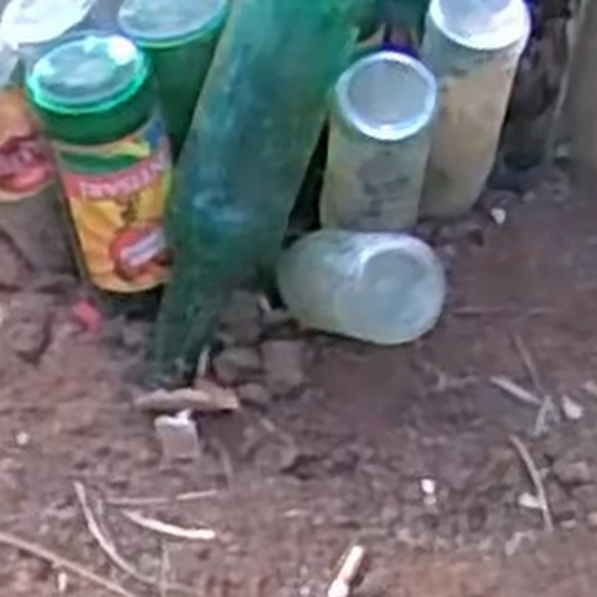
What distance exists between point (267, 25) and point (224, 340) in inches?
7.90

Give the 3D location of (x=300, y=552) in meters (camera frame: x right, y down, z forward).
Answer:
(0.001, 0.147, 0.828)

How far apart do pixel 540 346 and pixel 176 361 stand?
234 mm

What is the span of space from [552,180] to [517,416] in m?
0.191

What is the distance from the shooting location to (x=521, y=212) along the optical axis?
0.976 metres

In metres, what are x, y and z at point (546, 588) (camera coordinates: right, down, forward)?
(0.142, 0.166, 0.810)

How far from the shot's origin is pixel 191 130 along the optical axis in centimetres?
83.9

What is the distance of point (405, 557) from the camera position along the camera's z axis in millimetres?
819

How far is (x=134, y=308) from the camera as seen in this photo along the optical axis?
91.6cm

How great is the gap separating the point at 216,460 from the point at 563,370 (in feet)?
0.750

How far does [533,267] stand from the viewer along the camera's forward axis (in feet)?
3.116

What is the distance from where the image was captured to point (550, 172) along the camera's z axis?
98.6 centimetres

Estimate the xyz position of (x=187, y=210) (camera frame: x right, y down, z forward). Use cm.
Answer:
(-6.4, -5.1, 84.3)

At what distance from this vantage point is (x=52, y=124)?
0.812 meters

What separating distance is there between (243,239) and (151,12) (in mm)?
146

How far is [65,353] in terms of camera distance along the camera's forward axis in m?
0.923

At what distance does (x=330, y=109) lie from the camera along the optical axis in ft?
2.681

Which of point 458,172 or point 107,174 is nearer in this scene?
point 107,174

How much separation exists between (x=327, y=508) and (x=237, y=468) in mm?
61
